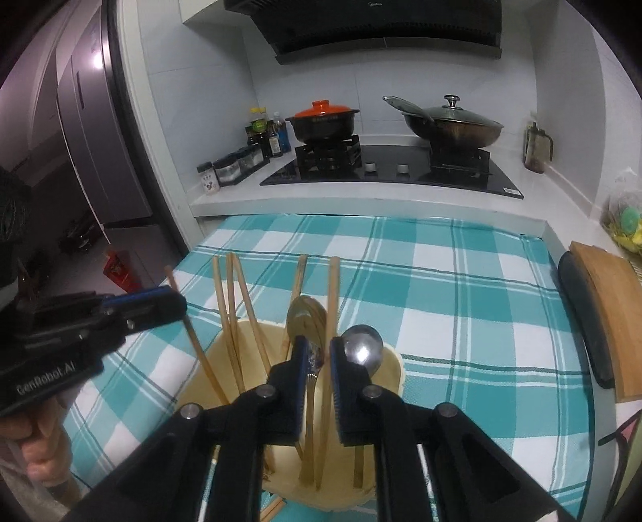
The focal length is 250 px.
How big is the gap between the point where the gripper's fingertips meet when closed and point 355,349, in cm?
5.6

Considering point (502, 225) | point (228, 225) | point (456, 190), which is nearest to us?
point (502, 225)

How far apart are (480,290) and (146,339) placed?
1.974 ft

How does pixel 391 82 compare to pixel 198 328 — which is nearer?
pixel 198 328

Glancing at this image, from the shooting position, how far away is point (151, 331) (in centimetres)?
39.6

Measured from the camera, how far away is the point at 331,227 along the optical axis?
1.790 ft

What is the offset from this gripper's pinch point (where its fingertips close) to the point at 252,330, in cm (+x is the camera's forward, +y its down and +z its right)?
(8.7, 1.2, -6.0)

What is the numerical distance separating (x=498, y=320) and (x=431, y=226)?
26.1cm

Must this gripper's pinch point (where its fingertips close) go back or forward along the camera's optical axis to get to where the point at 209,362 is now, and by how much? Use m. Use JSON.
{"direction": "forward", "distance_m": 0.062}

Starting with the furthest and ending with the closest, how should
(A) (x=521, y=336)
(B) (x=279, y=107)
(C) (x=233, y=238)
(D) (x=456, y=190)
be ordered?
(B) (x=279, y=107) → (C) (x=233, y=238) → (D) (x=456, y=190) → (A) (x=521, y=336)

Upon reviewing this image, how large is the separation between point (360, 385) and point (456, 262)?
397mm

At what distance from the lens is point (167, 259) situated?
0.94 meters

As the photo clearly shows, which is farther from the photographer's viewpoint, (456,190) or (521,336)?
(456,190)

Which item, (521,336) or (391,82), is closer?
(521,336)

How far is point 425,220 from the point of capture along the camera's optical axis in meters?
0.50

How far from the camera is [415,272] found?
395mm

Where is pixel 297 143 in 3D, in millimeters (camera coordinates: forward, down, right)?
(1037, -633, -94)

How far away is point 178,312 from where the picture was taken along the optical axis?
0.404 feet

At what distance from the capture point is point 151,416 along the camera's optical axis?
264 millimetres

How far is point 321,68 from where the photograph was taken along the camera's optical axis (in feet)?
2.49

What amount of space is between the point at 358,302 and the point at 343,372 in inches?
11.28

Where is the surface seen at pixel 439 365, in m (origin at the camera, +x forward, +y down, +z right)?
(0.268, 0.110, 0.153)

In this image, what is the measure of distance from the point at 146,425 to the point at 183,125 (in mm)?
842

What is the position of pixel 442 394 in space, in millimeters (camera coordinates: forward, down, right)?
(239, 137, 148)

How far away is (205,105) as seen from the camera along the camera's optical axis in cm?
67.9

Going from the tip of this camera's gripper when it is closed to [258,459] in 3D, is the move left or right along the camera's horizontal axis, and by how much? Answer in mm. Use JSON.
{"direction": "left", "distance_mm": 16}

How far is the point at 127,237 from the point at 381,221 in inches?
48.66
